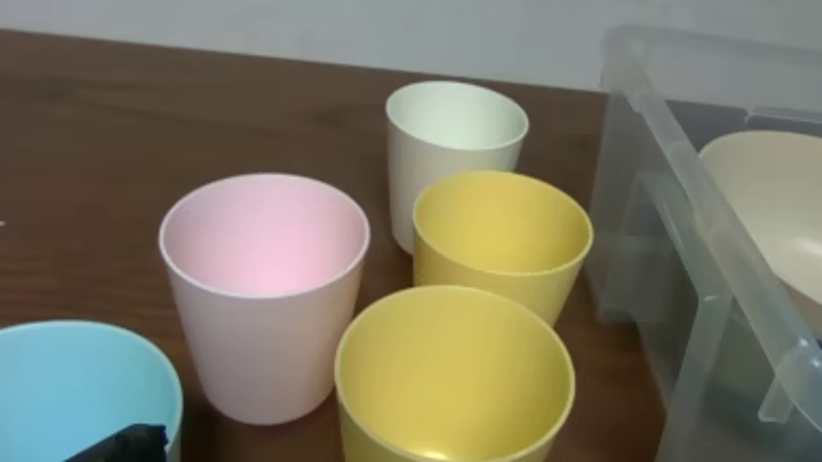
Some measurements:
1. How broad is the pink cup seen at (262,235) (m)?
0.066 meters.
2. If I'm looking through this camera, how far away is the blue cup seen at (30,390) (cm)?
20.8 centimeters.
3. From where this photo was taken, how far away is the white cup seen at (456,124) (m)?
0.390 meters.
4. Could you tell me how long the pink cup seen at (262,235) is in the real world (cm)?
9.8 centimeters.
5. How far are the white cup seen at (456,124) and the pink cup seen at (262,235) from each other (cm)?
13.7 centimeters.
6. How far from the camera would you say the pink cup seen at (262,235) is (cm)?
29.4 centimeters.
